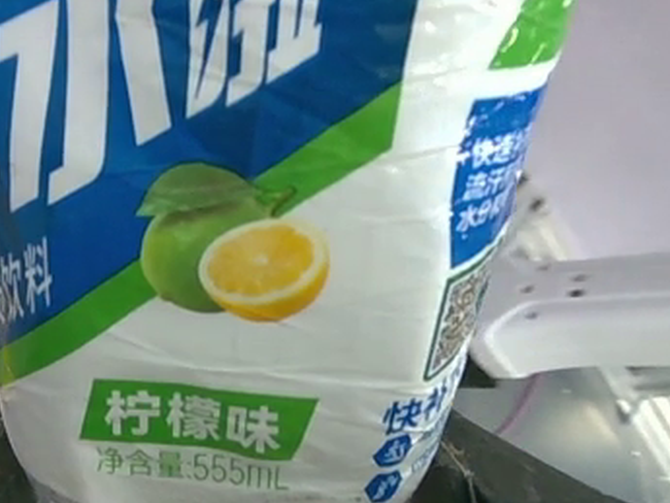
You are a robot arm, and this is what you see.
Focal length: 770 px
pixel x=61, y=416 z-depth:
79 millimetres
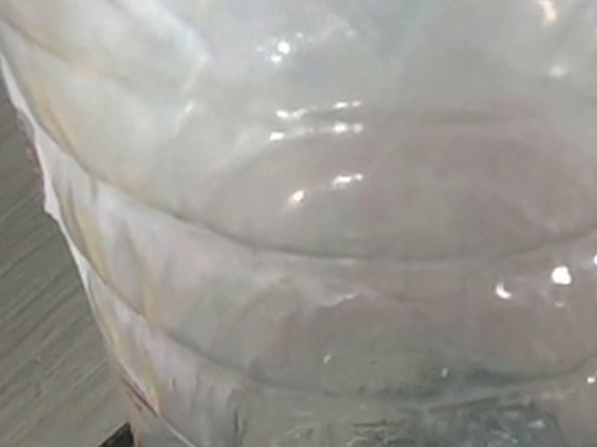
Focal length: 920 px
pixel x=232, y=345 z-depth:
56 millimetres
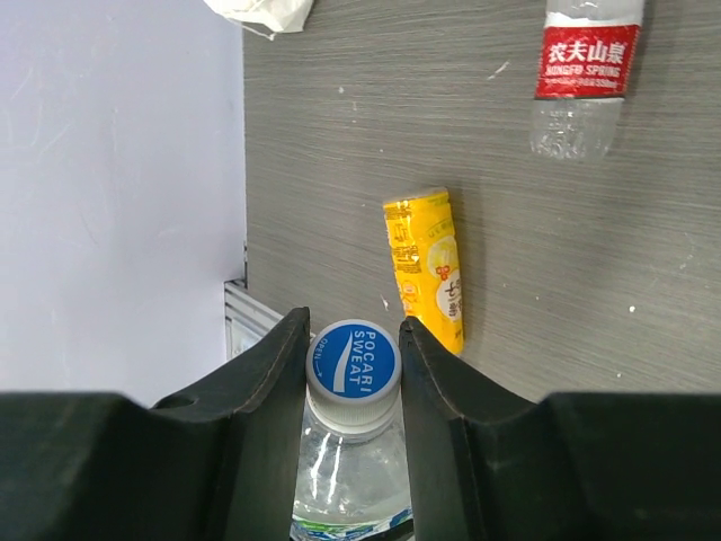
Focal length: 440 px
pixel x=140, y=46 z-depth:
624 millimetres
